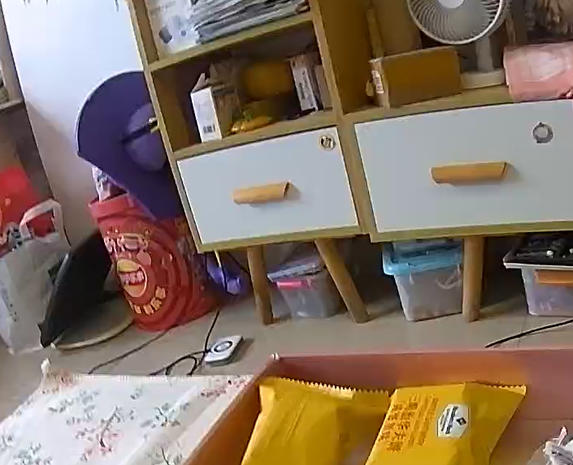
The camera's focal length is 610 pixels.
More than 2000 millimeters between the camera and the surface at column 410, row 2? No.
Distance of the surface at column 531, row 54 from the lens? Approximately 886 millimeters.
Depth reading at the surface at column 348, row 78? Approximately 1014 millimeters.
How far is it from the surface at column 152, row 174 over to the surface at column 410, row 2? Approximately 637 millimeters.
Can you tell me whether the surface at column 414, row 264 or the surface at column 12, row 324 is closer to the camera? The surface at column 414, row 264.
